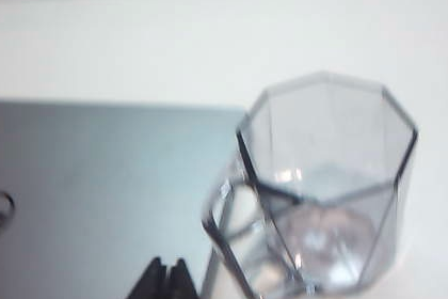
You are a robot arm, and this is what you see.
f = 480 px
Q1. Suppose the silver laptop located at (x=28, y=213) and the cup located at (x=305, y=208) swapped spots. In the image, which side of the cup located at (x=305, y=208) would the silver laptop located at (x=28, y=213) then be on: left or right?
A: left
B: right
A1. B: right

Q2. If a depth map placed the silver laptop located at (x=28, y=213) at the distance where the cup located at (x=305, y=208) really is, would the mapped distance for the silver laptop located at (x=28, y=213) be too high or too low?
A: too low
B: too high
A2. A: too low

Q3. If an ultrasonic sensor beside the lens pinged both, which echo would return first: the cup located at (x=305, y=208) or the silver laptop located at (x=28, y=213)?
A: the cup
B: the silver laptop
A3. A: the cup

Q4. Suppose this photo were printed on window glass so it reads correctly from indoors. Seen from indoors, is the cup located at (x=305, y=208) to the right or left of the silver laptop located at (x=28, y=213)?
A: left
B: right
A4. B: right

